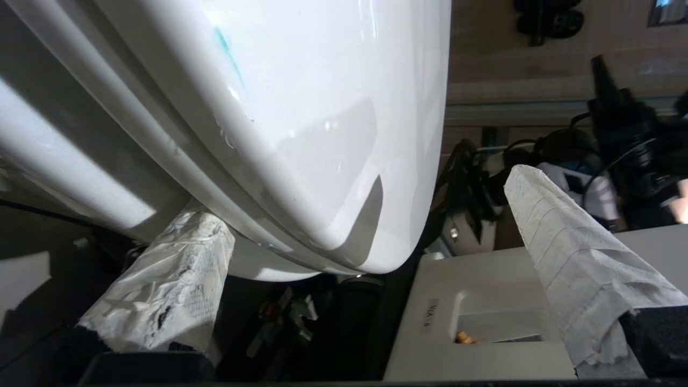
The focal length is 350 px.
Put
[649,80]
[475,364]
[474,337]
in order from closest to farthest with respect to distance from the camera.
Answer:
1. [475,364]
2. [474,337]
3. [649,80]

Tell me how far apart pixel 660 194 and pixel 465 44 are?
1.18 meters

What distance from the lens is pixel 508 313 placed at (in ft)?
1.07

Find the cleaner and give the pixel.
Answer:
(230, 51)

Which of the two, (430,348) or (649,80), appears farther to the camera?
(649,80)

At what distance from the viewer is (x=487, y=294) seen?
32.8 cm

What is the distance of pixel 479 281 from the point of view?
33.6 centimetres

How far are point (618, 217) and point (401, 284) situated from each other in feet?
1.12

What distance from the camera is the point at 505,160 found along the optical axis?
525mm

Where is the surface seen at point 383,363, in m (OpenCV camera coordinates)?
(0.037, 0.160, 0.343)

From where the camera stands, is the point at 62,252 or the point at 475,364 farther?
the point at 62,252

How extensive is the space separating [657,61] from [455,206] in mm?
1289

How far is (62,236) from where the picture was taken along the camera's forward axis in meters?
0.45

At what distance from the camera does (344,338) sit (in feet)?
1.35

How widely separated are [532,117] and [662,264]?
91.5 cm

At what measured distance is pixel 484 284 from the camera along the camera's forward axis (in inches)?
13.05

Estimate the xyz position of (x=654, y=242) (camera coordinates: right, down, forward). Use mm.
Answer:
(226, 31, 254)

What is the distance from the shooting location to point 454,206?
0.47 m
